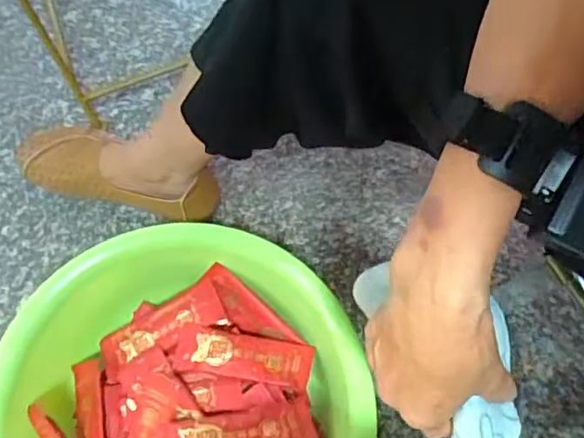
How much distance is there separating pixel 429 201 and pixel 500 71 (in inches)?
2.70

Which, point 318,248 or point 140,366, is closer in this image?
point 140,366

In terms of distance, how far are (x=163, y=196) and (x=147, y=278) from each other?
86mm

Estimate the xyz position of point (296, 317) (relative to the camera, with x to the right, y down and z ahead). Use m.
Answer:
(0.004, 0.097, 0.578)

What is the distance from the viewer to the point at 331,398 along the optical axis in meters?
0.56

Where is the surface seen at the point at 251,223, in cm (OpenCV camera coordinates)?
(-4.5, 0.5, 65.7)

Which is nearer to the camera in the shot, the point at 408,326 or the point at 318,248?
the point at 408,326

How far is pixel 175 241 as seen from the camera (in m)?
0.56

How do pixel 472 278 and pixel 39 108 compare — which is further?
pixel 39 108

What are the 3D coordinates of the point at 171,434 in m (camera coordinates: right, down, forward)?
(-0.105, 0.188, 0.510)

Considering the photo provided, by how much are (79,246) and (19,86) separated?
218 millimetres

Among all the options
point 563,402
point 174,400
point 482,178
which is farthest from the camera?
point 563,402

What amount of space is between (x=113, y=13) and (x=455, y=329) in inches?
24.87

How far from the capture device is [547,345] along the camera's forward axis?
616mm

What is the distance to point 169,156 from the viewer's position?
0.56 m

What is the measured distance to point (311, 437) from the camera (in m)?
0.53

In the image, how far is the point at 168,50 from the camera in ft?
2.36

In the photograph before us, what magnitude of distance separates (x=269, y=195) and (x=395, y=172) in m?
0.15

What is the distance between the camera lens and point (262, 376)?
1.825 ft

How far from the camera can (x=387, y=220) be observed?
26.02 inches

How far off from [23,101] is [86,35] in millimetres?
113

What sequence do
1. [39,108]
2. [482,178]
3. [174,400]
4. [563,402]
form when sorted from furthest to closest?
[39,108]
[563,402]
[174,400]
[482,178]

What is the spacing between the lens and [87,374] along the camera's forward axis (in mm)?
567
